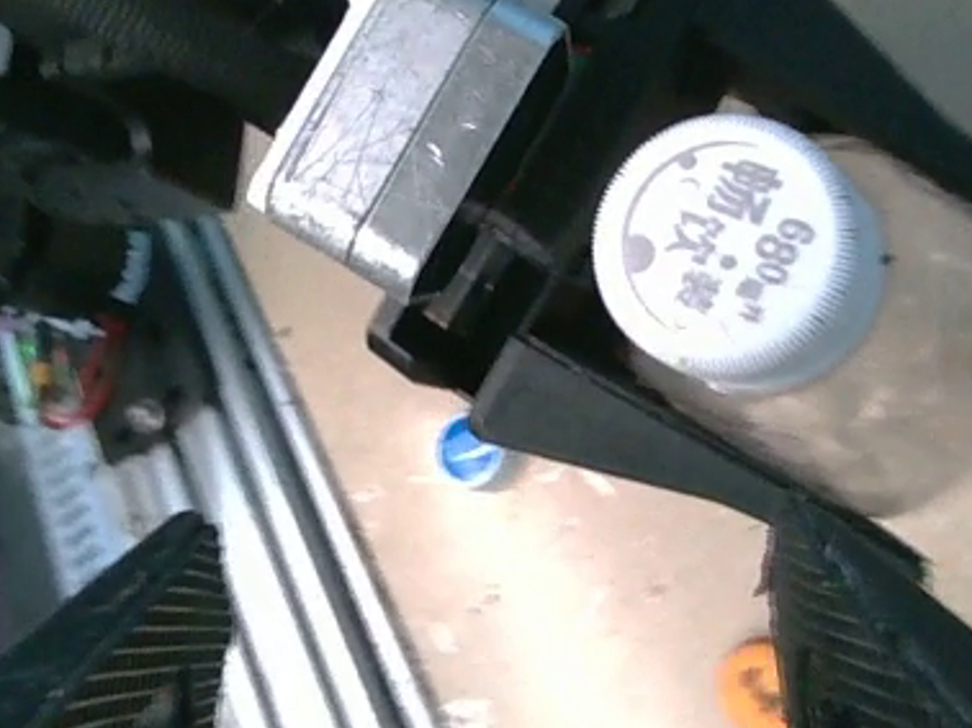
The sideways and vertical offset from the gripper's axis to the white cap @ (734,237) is 2.6cm right and 2.0cm up.
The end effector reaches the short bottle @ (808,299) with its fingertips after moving 3.2cm right, 1.7cm up and 2.0cm forward.
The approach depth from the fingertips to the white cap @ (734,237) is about 2.7cm.
